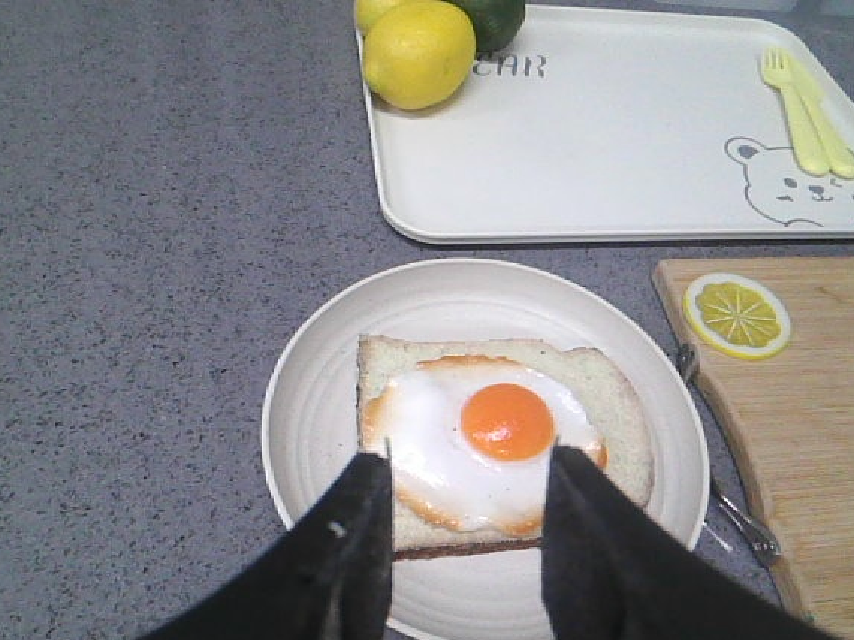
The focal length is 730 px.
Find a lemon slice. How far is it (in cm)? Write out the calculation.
Pixel: (732, 310)
Edges: (686, 290), (787, 340)
Size in pixels = √((787 − 686)² + (340 − 290)²) = 113 px
True size ≈ 5.8 cm
Distance = focal length × true size ÷ size in pixels = 730 × 5.8 ÷ 113 = 37.5 cm
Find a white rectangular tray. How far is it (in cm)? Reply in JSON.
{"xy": [619, 126], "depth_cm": 53.2}
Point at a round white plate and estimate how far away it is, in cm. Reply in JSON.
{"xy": [476, 604], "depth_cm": 29.9}
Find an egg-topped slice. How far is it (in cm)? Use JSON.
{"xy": [470, 426], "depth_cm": 32.3}
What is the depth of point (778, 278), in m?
0.430
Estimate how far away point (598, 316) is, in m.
0.382
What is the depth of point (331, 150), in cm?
47.0
